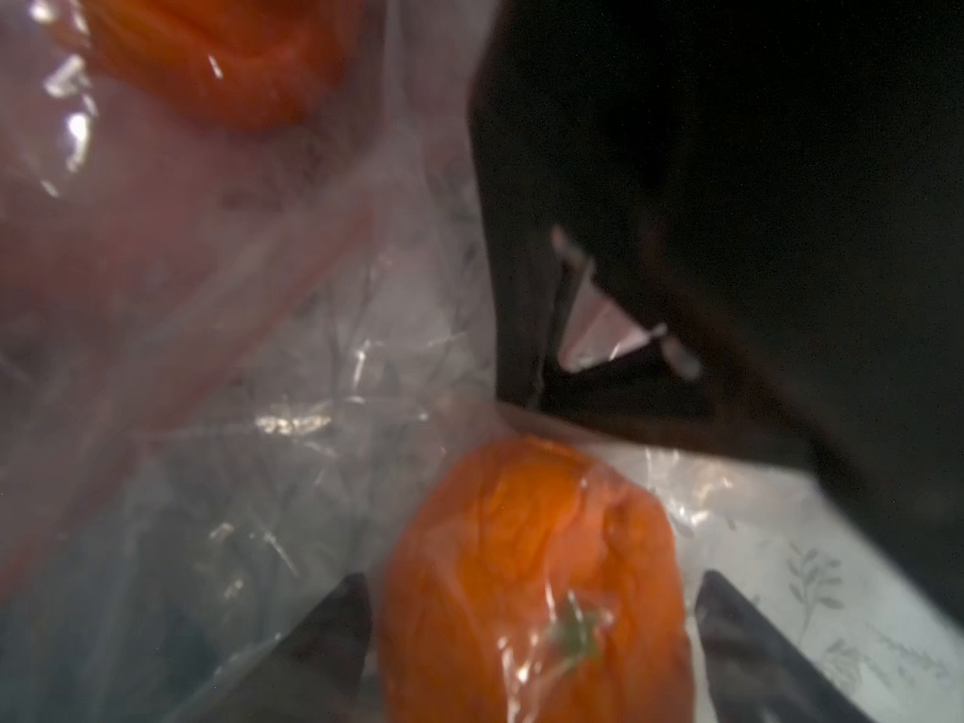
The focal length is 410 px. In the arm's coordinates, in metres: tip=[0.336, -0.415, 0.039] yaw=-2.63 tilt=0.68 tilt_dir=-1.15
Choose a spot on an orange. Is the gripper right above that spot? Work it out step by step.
Orange: pixel (534, 563)
Going straight down, the gripper lands at: (532, 590)
Gap right in the image: about -0.001 m
Gap up in the image: about 0.011 m
Image right, in the arm's axes = (cos(yaw), sin(yaw)) = (cos(-2.63), sin(-2.63)) = (-0.872, -0.490)
Image up, in the arm's axes = (-sin(yaw), cos(yaw)) = (0.490, -0.872)
Move = gap right * image right + gap up * image up = -0.001 * (-0.872, -0.490) + 0.011 * (0.490, -0.872) = (0.006, -0.009) m
New position = tip + move = (0.336, -0.415) + (0.006, -0.009) = (0.342, -0.424) m
Length of the move = sqrt(0.006^2 + (-0.009)^2) = 0.011 m
Lined up (within 0.02 m)? 0.011 < 0.02, so yes
